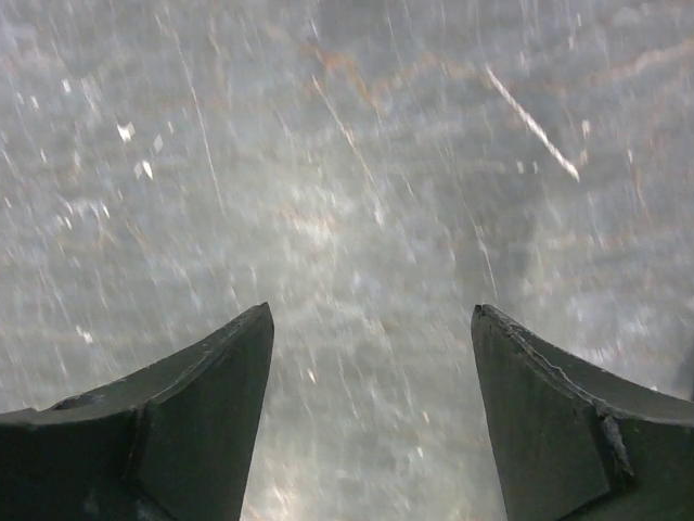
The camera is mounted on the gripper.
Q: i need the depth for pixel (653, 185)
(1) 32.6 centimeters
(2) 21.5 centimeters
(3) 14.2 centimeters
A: (2) 21.5 centimeters
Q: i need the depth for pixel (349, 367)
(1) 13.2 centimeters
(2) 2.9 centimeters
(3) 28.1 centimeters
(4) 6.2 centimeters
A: (3) 28.1 centimeters
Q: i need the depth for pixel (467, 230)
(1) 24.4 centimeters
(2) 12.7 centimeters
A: (1) 24.4 centimeters
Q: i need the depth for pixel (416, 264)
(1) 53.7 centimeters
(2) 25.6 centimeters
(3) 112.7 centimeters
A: (2) 25.6 centimeters
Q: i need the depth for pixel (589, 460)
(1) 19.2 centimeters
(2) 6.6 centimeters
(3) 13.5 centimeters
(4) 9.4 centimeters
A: (2) 6.6 centimeters
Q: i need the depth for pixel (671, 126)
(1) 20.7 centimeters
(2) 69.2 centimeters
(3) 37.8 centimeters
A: (1) 20.7 centimeters
